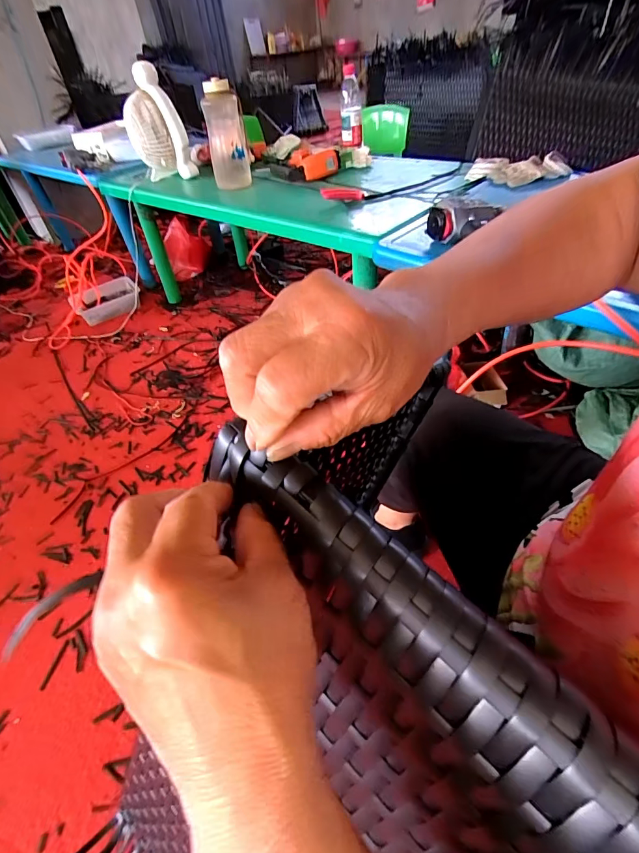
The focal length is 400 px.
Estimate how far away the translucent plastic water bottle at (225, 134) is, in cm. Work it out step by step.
Endpoints: (214, 77), (236, 189)
True size ≈ 32.7 cm
Apparent size = √((236 - 214)² + (189 - 77)²) = 114 px
Distance = focal length × true size / apparent size = 400 × 32.7 / 114 = 114.7 cm
